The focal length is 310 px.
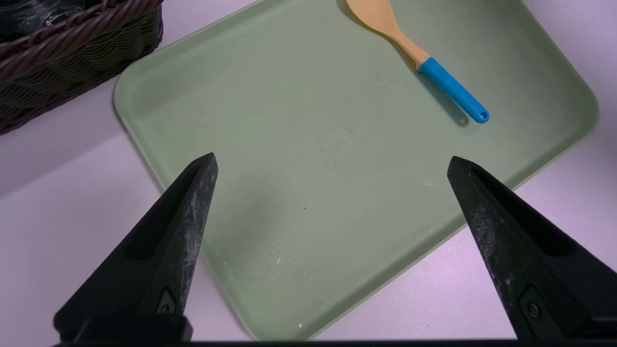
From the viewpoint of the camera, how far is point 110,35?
0.201 meters

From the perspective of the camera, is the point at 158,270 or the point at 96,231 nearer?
the point at 158,270

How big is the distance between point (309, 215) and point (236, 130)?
97mm

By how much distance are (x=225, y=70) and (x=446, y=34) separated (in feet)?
0.713

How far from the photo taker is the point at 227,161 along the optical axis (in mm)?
265

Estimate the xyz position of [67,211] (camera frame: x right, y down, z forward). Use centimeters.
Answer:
(-19.5, 2.9, 24.9)

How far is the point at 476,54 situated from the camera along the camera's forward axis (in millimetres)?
304

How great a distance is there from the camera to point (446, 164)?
0.921 ft

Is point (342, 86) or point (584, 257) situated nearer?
point (584, 257)

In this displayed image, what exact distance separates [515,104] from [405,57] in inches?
4.57

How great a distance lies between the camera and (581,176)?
0.290 meters

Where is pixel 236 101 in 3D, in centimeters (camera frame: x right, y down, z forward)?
(-6.3, -6.6, 27.5)

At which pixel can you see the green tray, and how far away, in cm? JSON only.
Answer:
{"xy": [288, 120], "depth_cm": 27.6}

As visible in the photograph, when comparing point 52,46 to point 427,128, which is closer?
point 52,46

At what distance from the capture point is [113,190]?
0.254 metres

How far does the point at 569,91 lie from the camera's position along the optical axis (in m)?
0.305

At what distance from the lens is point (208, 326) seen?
0.242 meters

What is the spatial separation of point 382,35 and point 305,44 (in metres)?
0.076
